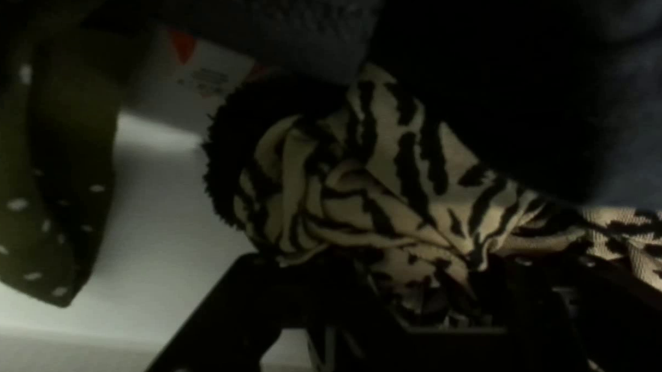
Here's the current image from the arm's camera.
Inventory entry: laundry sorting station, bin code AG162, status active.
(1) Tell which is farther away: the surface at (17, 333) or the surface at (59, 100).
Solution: I'd go with the surface at (17, 333).
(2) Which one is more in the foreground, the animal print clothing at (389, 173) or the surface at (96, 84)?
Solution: The animal print clothing at (389, 173) is the nearer one.
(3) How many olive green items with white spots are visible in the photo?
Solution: There is one olive green item with white spots.
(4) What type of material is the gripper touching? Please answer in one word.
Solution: Fabric
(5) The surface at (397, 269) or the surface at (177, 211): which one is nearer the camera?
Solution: The surface at (397, 269) is closest.
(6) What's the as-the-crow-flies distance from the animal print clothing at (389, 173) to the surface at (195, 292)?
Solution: About 0.125 meters apart.
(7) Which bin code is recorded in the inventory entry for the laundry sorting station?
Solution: Bin code AG162
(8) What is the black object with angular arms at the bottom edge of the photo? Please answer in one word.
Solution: Gripper
